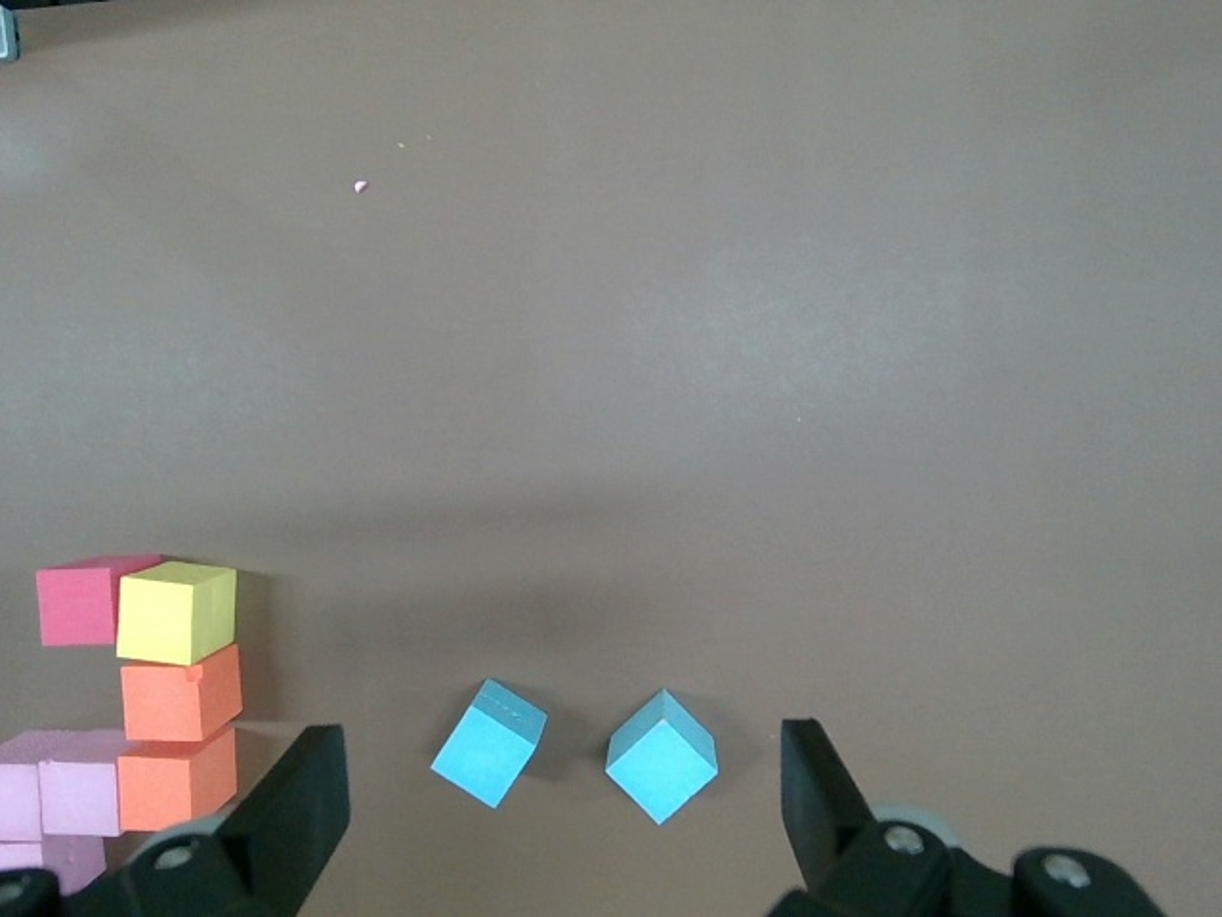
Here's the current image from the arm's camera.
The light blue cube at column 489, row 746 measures 5.9 centimetres across.
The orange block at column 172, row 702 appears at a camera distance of 56.3 centimetres.
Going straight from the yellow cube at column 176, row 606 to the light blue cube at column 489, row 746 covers 26.0 centimetres.
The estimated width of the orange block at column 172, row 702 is 5.8 centimetres.
